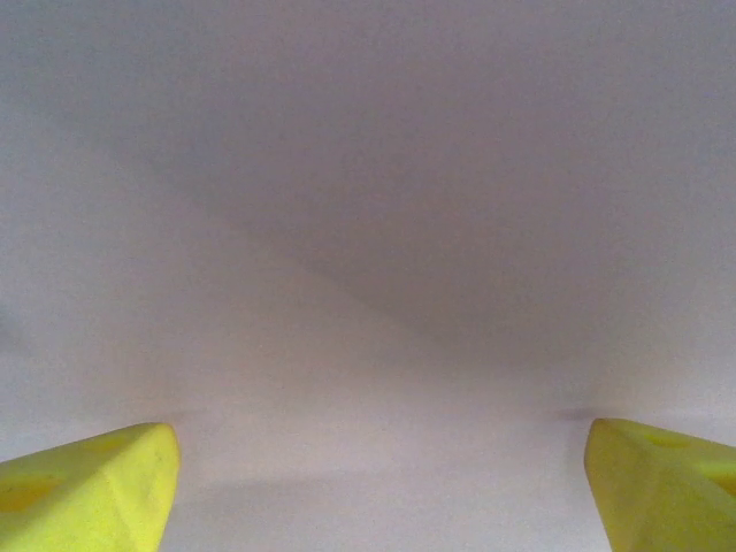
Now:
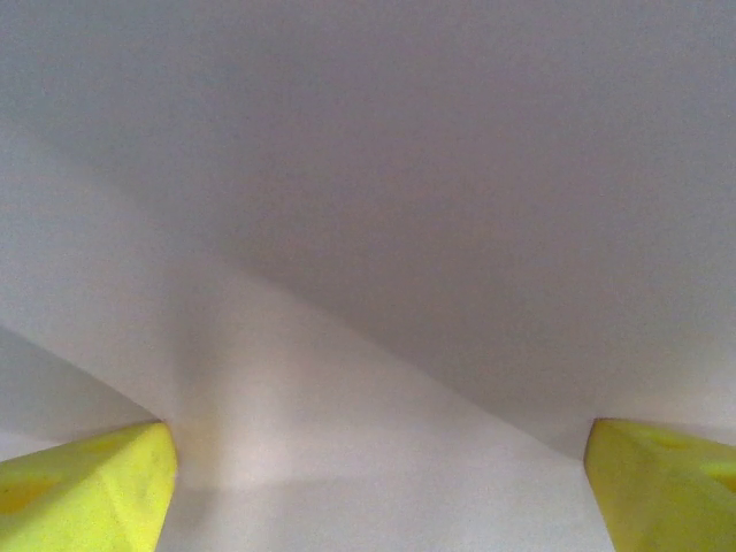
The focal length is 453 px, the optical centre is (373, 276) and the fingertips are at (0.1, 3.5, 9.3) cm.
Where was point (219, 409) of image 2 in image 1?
[221, 407]
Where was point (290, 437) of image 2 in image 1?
[292, 432]
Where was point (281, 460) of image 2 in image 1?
[284, 455]
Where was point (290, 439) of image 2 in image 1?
[292, 434]
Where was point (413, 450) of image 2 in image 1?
[409, 444]
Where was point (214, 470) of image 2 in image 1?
[220, 466]
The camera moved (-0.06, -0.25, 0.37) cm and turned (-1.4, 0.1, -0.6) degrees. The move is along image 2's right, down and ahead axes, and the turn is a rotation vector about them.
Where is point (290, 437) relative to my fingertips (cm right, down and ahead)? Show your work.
In image 1: (292, 432)
Lens distortion: small
Without the rotation = (292, 432) rotated by (1.4, -0.1, 0.6) degrees = (290, 419)
Shift in y = 419 − 437 = -18 px
Pixels from centre = 419 − 276 = 143 px
Depth = (focal length × move down − pixels from centre × move ahead) ÷ shift = (453 × (-0.25) − 143 × 0.37) ÷ (-18) = (-113.25 − 52.91) ÷ (-18) = -166.16 ÷ (-18) = 9.2 cm
Right of the camera = (x − centre x) × depth ÷ focal length = (290 − 373) × 9.2 ÷ 453 = -1.7 cm
Down from the camera = (y − centre y) × depth ÷ focal length = (437 − 276) × 9.2 ÷ 453 = 3.3 cm
Offset = (right, down, depth) − fingertips = (-1.7, 3.3, 9.2) − (0.1, 3.5, 9.3) = (-1.8, -0.2, -0.1) cm
Between the fingers? yes
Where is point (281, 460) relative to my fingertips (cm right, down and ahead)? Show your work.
In image 1: (284, 455)
Lens distortion: small
Without the rotation = (284, 455) rotated by (1.4, -0.1, 0.6) degrees = (282, 441)
Shift in y = 441 − 460 = -19 px
Pixels from centre = 441 − 276 = 165 px
Depth = (focal length × move down − pixels from centre × move ahead) ÷ shift = (453 × (-0.25) − 165 × 0.37) ÷ (-19) = (-113.25 − 61.05) ÷ (-19) = -174.3 ÷ (-19) = 9.2 cm
Right of the camera = (x − centre x) × depth ÷ focal length = (281 − 373) × 9.2 ÷ 453 = -1.9 cm
Down from the camera = (y − centre y) × depth ÷ focal length = (460 − 276) × 9.2 ÷ 453 = 3.7 cm
Offset = (right, down, depth) − fingertips = (-1.9, 3.7, 9.2) − (0.1, 3.5, 9.3) = (-2.0, 0.2, -0.1) cm
Between the fingers? maybe
